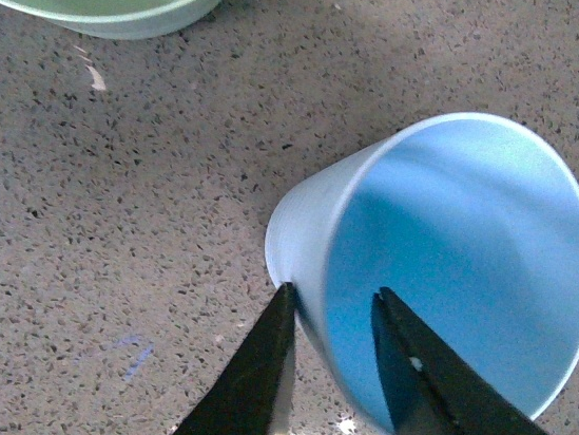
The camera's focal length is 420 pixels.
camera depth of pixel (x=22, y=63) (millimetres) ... 154
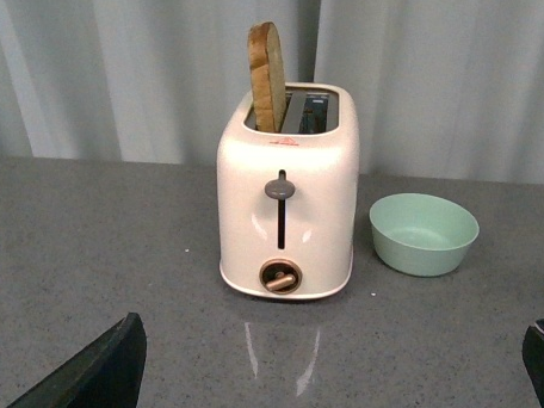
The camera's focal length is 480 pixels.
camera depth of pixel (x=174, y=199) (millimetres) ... 664
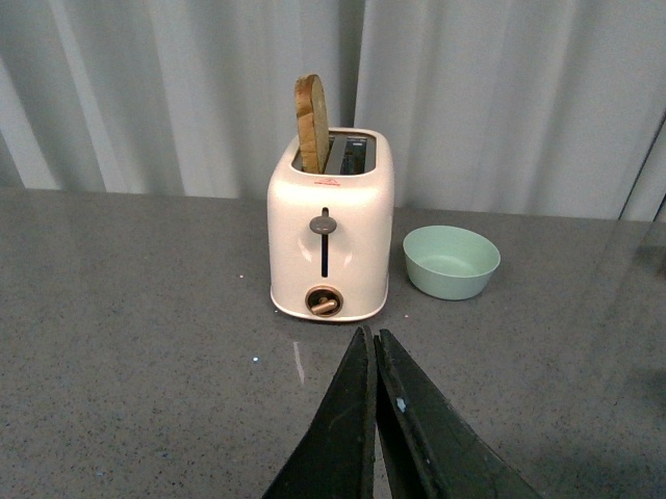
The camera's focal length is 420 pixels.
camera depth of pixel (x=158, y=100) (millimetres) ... 661
